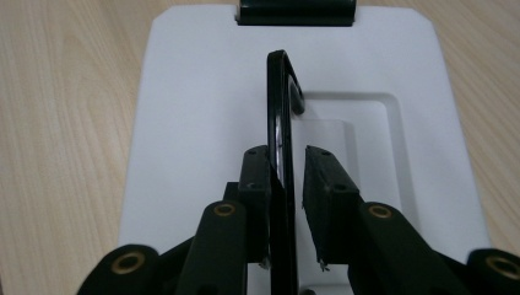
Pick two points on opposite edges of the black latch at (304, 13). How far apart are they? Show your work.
Actual span ≈ 6.5 cm
Endpoints: (239, 13), (353, 13)
Span in the image = 353 − 239 = 114 px
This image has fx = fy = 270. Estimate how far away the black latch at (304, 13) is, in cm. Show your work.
Depth = focal length × actual span ÷ span in the image = 270 × 6.5 ÷ 114 = 15.4 cm
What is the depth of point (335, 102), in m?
0.148
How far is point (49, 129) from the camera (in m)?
0.164
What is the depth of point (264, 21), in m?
0.154
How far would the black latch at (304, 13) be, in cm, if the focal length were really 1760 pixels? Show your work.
Depth = focal length × actual span ÷ span in the image = 1760 × 6.5 ÷ 114 = 100.4 cm
